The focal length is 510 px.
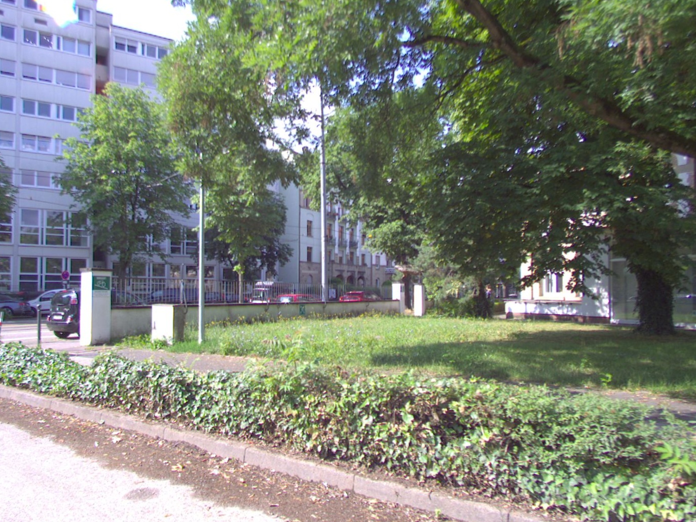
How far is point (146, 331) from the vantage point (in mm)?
12277

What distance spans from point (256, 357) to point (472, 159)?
6.42 metres

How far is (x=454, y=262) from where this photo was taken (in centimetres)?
2157

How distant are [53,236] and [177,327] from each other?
125 ft

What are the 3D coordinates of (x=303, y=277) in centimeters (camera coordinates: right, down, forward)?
(-576, 210, 6417)

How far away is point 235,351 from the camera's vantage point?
10.1 meters

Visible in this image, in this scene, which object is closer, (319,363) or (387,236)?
(319,363)

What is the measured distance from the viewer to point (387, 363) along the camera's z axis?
835 centimetres

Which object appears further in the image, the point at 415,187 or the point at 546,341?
the point at 546,341

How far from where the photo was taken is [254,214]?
2184 cm

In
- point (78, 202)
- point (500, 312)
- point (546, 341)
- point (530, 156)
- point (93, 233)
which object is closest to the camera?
point (530, 156)

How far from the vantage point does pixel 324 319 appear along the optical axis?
19.7m

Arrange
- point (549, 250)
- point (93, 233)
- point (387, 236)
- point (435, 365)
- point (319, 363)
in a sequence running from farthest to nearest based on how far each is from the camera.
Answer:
point (93, 233) > point (387, 236) > point (549, 250) > point (319, 363) > point (435, 365)

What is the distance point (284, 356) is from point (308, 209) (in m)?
57.0

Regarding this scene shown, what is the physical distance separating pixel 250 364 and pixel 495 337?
7339mm

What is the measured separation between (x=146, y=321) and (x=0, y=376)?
6.11 metres

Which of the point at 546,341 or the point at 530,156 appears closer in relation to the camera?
the point at 530,156

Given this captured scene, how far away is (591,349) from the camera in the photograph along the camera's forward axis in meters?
10.5

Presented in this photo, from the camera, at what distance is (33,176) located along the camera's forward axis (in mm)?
37602

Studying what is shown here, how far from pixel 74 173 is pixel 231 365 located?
103ft

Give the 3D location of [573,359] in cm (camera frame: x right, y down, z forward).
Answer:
(356, 153, 843)

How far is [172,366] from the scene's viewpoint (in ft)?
30.0

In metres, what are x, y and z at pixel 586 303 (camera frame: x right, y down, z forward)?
(10.17, 1.82, 22.90)
